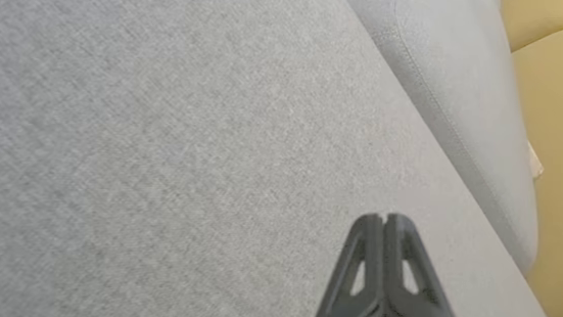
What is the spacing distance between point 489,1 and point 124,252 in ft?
4.562

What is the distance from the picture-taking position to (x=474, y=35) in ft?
2.963

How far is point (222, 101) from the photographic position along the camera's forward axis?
0.749 feet

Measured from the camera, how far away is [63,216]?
6.33 inches

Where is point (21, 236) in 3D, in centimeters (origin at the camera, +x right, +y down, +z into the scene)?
(-7.0, 2.2, 15.1)

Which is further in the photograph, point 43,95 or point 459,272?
point 459,272

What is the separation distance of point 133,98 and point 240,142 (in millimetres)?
50

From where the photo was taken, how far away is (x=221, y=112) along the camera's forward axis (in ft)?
0.741

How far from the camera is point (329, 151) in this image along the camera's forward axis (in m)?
0.279

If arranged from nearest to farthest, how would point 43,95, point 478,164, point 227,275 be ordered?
point 43,95 < point 227,275 < point 478,164

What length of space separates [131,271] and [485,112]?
709mm

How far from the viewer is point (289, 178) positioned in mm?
243

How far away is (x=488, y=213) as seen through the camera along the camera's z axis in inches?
29.68

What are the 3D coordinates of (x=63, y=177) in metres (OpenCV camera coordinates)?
(-0.065, 0.006, 0.165)

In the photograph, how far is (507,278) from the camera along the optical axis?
0.449 metres

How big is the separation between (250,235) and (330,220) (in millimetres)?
57

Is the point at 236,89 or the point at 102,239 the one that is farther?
the point at 236,89

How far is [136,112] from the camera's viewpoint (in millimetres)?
193

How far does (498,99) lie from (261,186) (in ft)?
2.571

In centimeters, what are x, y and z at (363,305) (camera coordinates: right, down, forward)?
(1.2, 2.3, 7.5)

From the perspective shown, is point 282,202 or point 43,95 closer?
point 43,95

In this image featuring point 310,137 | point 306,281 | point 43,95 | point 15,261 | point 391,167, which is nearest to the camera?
point 15,261
